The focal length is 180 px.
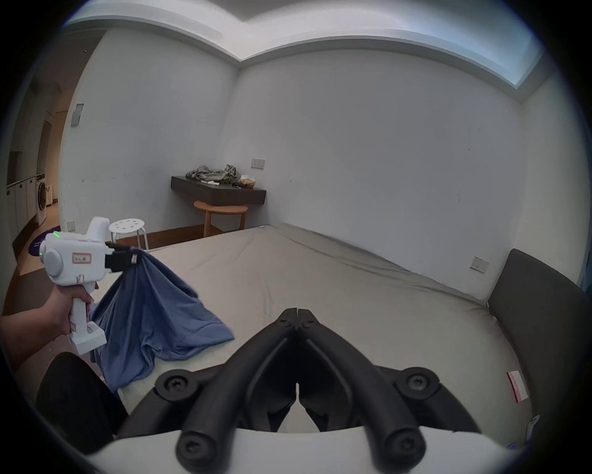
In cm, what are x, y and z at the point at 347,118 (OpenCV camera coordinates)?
(42.3, -97.1, 117.7)

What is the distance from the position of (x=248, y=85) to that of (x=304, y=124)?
110.4 cm

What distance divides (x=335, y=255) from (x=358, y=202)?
47.3cm

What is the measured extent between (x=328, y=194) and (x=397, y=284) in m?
0.864

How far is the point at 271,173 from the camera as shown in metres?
1.635

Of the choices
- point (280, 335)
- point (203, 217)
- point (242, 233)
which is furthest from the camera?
point (203, 217)

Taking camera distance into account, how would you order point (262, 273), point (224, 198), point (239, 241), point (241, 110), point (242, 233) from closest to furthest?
point (262, 273)
point (239, 241)
point (242, 233)
point (224, 198)
point (241, 110)

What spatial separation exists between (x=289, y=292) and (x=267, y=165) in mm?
1376

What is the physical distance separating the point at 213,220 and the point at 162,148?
1.142 m

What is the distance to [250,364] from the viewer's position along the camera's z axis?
0.190 feet

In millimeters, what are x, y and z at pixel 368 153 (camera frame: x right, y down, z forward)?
(553, -639, 1169)

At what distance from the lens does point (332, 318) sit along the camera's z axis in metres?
0.571

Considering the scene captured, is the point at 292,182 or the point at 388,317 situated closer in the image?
the point at 388,317

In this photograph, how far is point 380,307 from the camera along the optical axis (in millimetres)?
673

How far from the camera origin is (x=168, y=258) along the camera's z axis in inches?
25.77

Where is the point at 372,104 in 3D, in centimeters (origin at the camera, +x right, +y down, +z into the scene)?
(61.0, -105.7, 105.1)

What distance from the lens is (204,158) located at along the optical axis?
1.876m

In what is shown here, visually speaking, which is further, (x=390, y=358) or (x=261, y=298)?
(x=261, y=298)

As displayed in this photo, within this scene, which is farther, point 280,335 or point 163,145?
point 163,145

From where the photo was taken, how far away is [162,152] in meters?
1.382

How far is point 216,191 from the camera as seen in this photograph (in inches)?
47.70

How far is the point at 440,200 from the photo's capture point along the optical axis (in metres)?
0.963

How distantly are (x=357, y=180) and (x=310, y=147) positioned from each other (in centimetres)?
51.1
